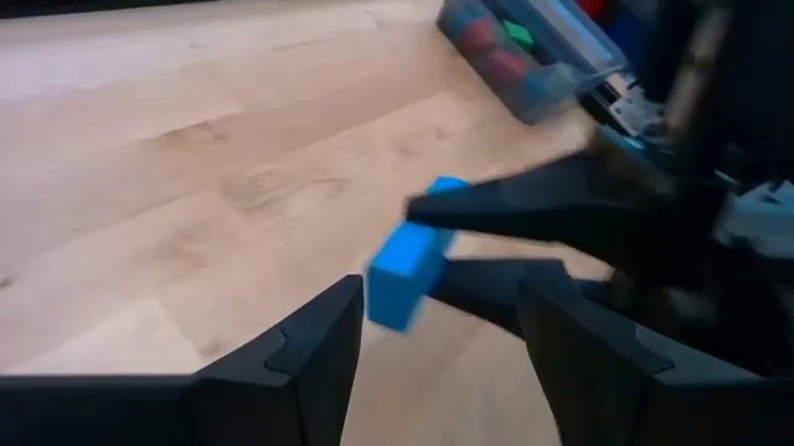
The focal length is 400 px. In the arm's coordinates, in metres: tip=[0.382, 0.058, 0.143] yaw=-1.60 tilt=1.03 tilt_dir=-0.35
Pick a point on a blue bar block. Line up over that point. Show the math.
Blue bar block: pixel (403, 271)
Spot straight below the gripper: (407, 317)
Error right in the image ≈ -0.006 m
Error up in the image ≈ 0.010 m
Image right, in the arm's axes = (cos(yaw), sin(yaw)) = (cos(-1.60), sin(-1.60)) = (-0.029, -1.000)
Image up, in the arm's axes = (-sin(yaw), cos(yaw)) = (1.000, -0.029)
Move = error right · image right + error up · image up = -0.006 · (-0.029, -1.000) + 0.010 · (1.000, -0.029) = (0.010, 0.006) m
Target = tip + move = (0.382, 0.058) + (0.010, 0.006) = (0.392, 0.064) m
Distance to move = √(0.010² + 0.006²) = 0.012 m
Lined up before the move (within 0.02 m)? 0.012 < 0.02, so yes
